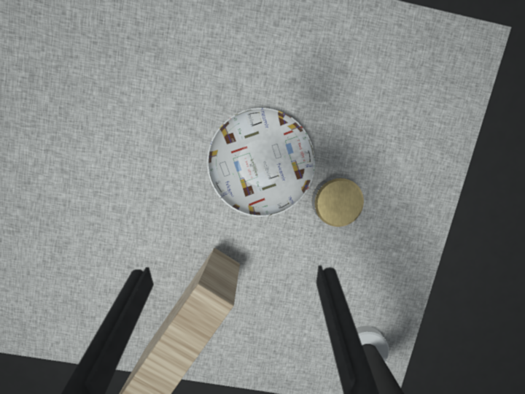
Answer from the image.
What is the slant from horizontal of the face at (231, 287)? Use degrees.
About 90 deg
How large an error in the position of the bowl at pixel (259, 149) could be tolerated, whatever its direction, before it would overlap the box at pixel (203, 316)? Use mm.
About 92mm
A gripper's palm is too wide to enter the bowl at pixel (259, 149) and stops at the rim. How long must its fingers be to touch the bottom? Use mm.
About 45mm
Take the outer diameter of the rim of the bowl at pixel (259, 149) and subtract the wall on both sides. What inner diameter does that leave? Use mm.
About 170mm
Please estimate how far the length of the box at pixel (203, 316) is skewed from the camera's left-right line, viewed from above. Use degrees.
About 56 deg
